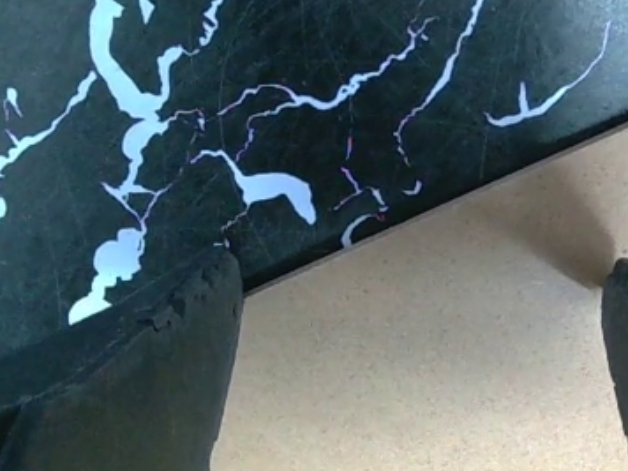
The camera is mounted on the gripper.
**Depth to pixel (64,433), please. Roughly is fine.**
0.08m

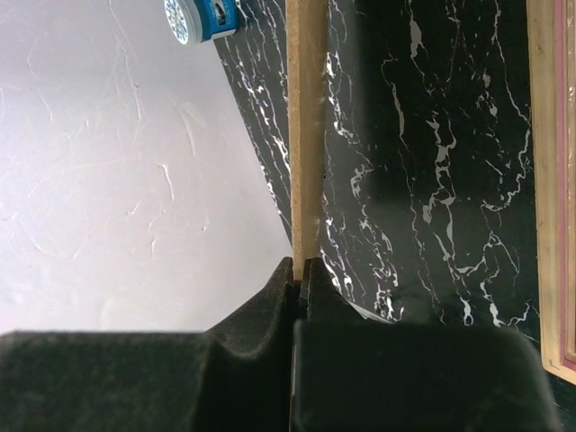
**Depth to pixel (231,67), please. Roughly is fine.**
0.59m

